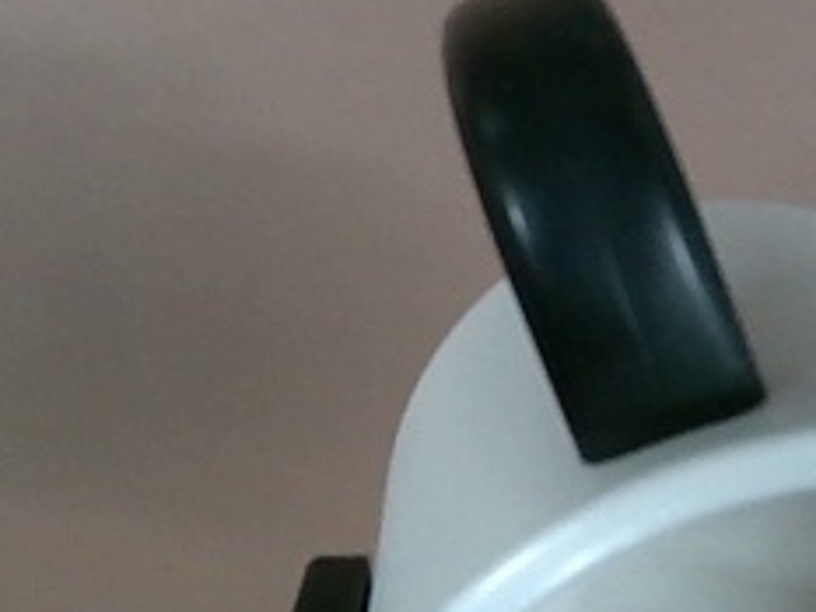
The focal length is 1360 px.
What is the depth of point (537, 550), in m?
0.107
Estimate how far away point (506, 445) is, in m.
0.131
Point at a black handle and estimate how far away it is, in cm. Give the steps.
Position in the image: (586, 201)
Edge pixels: (500, 245), (682, 174)
Size in pixels = sqrt((682 - 500)^2 + (245 - 174)^2) = 195 px
Actual size: about 1.6 cm
Depth = focal length * actual size / size in pixels = 1360 * 1.6 / 195 = 11.2 cm
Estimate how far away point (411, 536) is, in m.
0.134
